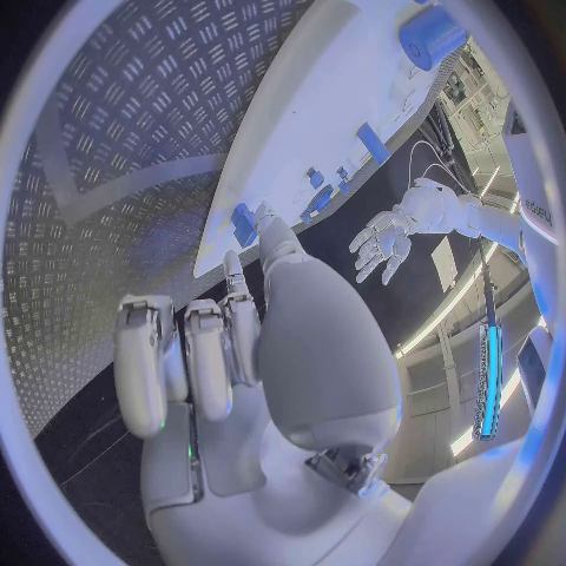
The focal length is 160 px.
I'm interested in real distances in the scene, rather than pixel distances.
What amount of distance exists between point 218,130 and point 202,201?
0.147 feet

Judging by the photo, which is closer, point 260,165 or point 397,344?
point 260,165

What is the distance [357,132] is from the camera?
0.400 feet

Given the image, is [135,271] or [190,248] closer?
[135,271]

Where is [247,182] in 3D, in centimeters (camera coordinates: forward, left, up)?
(9.5, 2.0, 5.3)

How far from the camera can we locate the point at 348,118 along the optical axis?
0.311 feet

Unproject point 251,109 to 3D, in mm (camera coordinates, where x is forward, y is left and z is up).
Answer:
(64, 14, 74)

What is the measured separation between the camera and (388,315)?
3.402 ft

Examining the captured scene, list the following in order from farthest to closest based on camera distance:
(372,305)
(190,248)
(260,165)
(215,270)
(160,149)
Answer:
(372,305)
(215,270)
(190,248)
(260,165)
(160,149)

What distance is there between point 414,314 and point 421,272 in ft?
0.892

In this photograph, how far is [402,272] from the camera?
0.946m

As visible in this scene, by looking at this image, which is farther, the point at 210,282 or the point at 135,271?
the point at 210,282

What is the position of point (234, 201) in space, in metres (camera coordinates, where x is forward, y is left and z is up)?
(0.116, 0.035, 0.051)

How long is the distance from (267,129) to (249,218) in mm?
60

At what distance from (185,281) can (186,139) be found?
0.473ft

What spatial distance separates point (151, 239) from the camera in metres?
0.088

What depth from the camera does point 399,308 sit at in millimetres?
1005

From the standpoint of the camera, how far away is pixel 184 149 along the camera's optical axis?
0.202ft

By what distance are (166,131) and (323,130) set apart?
0.329 ft

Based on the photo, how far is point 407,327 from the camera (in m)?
1.017

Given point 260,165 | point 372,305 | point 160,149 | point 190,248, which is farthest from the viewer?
point 372,305

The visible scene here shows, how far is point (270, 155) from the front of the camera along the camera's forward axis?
86mm

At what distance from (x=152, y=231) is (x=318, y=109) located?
0.399ft
